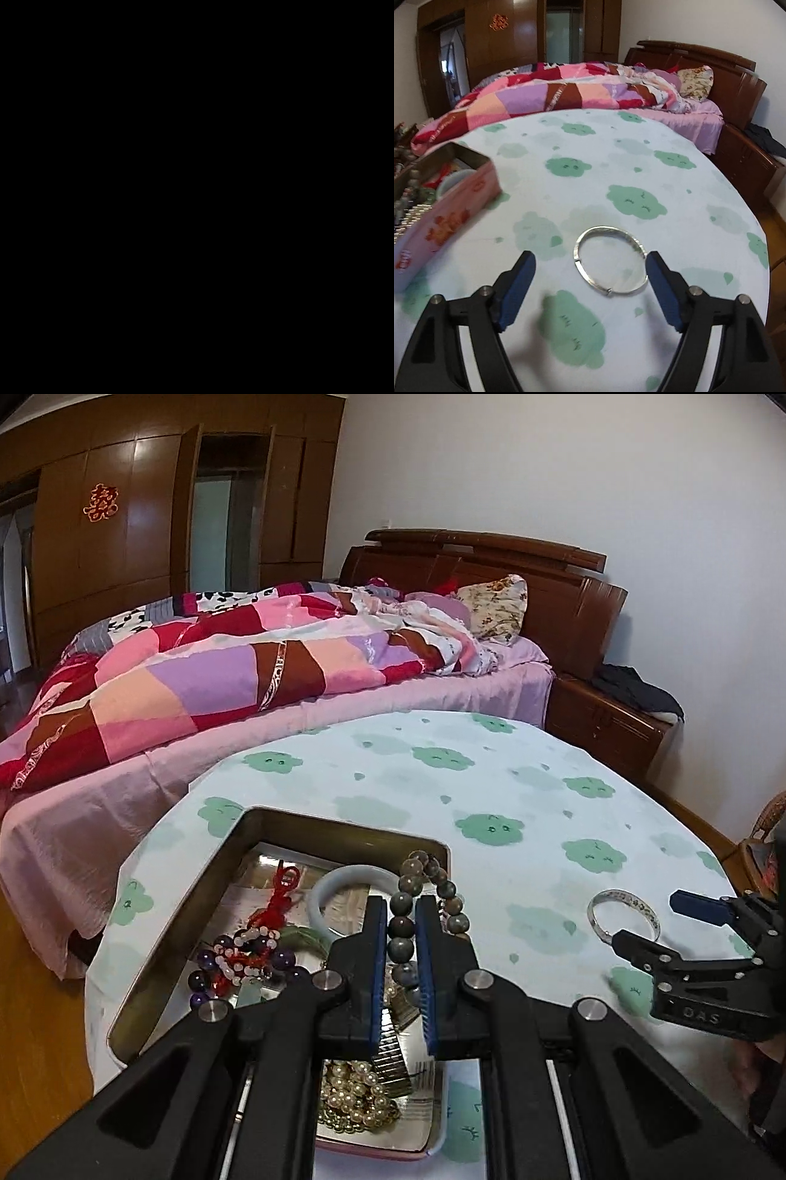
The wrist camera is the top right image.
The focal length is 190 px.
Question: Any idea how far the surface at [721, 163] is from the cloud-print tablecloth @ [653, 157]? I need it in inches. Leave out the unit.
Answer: 48.3

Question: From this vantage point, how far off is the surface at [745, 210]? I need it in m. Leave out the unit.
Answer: 0.190

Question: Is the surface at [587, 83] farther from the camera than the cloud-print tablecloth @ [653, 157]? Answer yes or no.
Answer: yes

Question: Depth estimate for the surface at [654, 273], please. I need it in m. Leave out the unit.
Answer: 0.096

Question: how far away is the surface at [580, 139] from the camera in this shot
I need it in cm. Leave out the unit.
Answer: 30.6

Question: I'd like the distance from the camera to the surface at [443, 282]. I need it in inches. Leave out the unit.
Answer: 4.7

